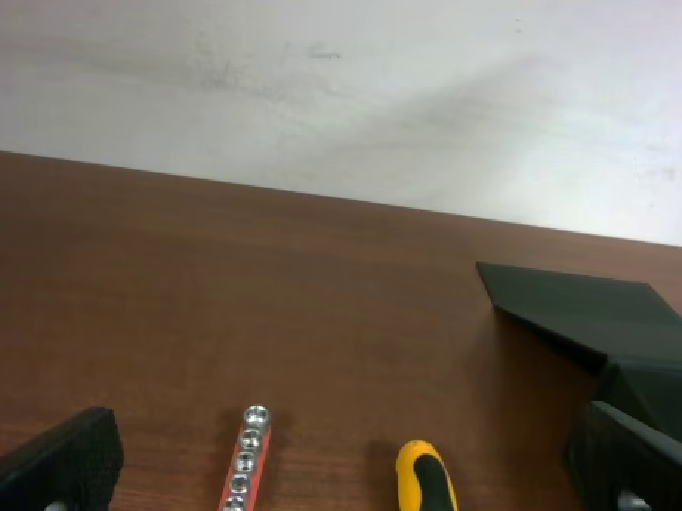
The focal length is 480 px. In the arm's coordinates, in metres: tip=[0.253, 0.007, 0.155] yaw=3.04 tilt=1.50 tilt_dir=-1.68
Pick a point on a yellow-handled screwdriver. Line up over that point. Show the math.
Yellow-handled screwdriver: pixel (426, 489)
Spot straight below the gripper: below the picture
Gap right in the picture ≈ 0.060 m
Gap up in the picture ≈ 0.086 m
Picture right, in the arm's axes = (cos(yaw), sin(yaw)) = (cos(3.04), sin(3.04)) = (-0.995, 0.101)
Picture up, in the arm's axes = (-sin(yaw), cos(yaw)) = (-0.101, -0.995)
Move = gap right · picture right + gap up · picture up = 0.060 · (-0.995, 0.101) + 0.086 · (-0.101, -0.995) = (-0.068, -0.080) m
New position = tip + move = (0.253, 0.007) + (-0.068, -0.080) = (0.185, -0.073) m
Distance to move = √((-0.068)² + (-0.080)²) = 0.105 m
Lined up to begin with (within 0.02 m)? 0.105 ≥ 0.02, so no
